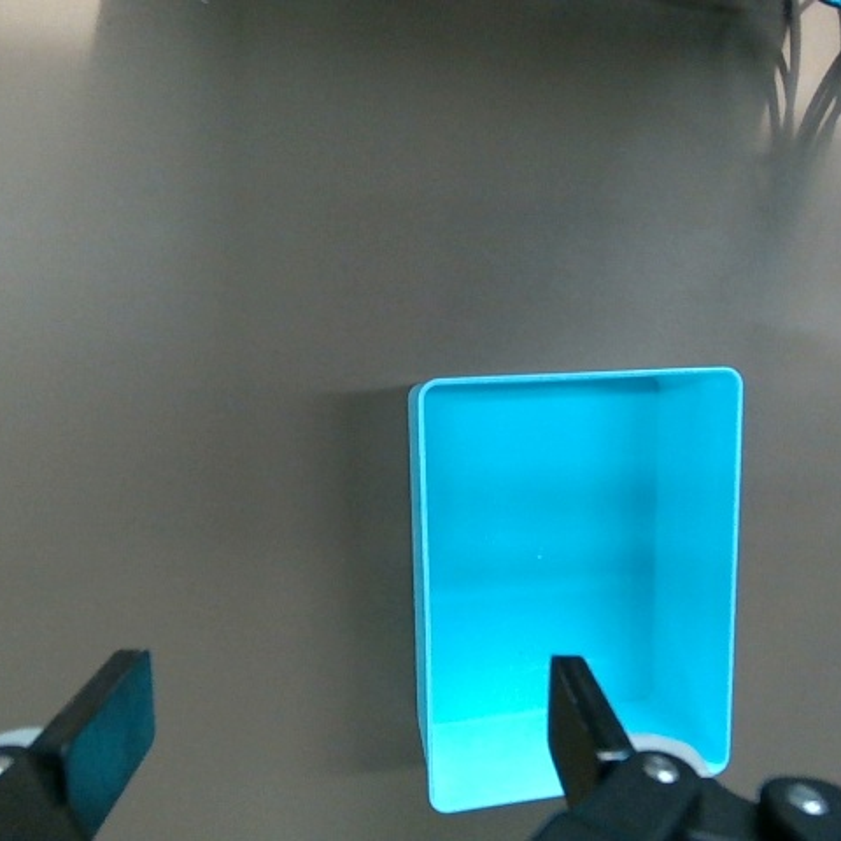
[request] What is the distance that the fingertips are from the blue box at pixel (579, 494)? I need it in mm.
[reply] 444 millimeters
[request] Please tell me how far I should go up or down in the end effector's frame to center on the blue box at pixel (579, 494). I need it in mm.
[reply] 49 millimeters down
